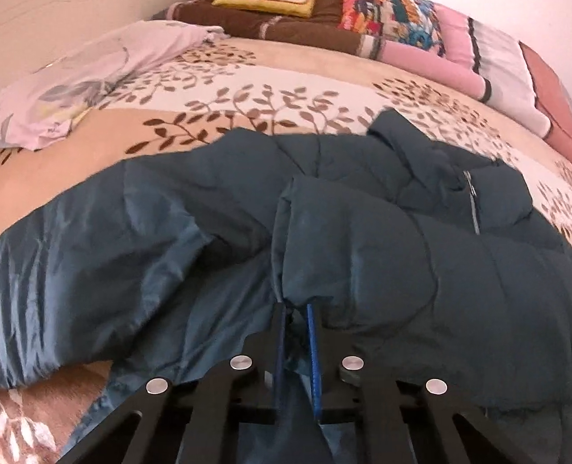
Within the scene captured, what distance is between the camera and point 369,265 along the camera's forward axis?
0.145 metres

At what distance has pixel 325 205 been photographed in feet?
0.538

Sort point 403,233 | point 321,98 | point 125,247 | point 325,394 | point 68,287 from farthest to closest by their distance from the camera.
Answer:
1. point 321,98
2. point 403,233
3. point 125,247
4. point 68,287
5. point 325,394

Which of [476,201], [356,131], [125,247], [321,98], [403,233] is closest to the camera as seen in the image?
[125,247]

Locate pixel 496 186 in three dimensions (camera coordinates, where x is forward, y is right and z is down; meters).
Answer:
(0.267, 0.267, -0.062)

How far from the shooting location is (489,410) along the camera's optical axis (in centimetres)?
10.6

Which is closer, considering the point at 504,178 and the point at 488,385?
the point at 488,385

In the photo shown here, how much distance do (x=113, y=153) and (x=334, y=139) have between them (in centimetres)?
25.8

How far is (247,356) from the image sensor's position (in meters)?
0.083

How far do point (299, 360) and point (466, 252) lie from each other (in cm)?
15.4

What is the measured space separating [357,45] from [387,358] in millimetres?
857

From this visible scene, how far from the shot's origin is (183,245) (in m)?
0.146

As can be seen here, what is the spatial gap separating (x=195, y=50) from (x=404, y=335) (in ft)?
2.586

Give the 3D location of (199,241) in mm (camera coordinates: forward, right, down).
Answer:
(146, -48, 5)

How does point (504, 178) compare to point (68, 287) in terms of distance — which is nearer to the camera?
point (68, 287)

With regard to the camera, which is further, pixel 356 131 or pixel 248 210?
pixel 356 131

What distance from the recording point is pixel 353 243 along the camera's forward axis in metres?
0.152

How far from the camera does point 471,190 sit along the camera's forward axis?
0.263 meters

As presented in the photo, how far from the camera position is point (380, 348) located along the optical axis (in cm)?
12.7

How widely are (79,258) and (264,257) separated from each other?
117 mm

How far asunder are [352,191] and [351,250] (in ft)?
0.170

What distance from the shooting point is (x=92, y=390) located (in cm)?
12.3

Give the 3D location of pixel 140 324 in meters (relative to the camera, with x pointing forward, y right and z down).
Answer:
(0.122, -0.077, 0.047)
